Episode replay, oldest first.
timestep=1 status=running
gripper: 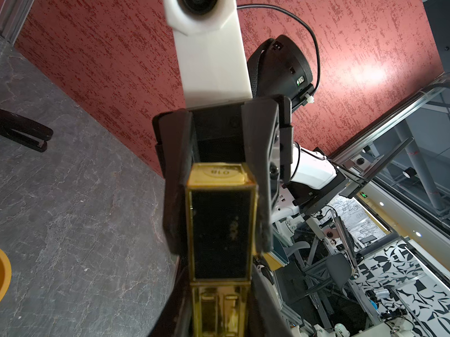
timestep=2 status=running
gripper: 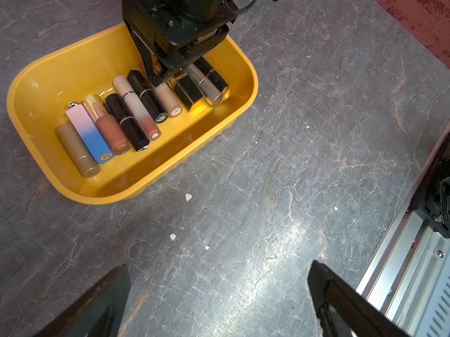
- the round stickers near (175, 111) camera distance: 256 millimetres.
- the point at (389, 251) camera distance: 289 millimetres.
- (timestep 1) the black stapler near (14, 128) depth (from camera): 355 millimetres.
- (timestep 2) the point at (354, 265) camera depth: 271 millimetres.
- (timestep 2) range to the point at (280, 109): 316 millimetres.
